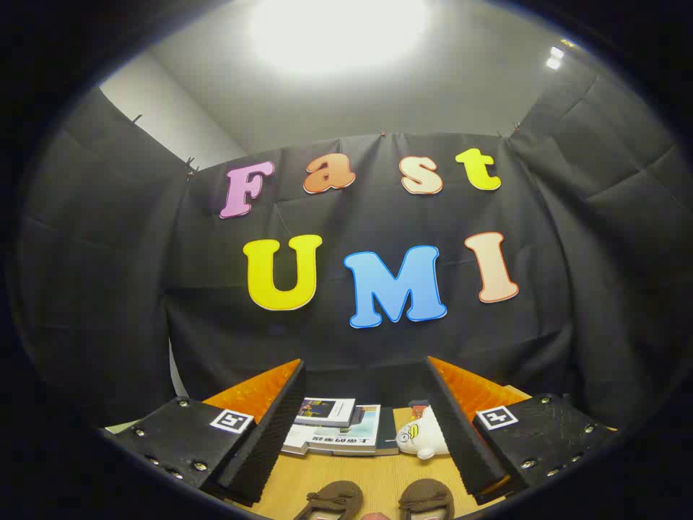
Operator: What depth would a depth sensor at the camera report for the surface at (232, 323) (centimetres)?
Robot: 84.8
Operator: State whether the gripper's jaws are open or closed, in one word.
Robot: Open
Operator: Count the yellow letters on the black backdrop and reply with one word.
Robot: Two
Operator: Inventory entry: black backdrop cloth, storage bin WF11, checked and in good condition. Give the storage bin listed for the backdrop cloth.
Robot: Bin WF11
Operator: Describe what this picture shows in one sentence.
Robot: A fisheye view past two black and orange gripper jaws shows a wooden surface with books, a white plush toy and brown shoes, in front of a black cloth backdrop with colourful letters spelling "Fast UMI".
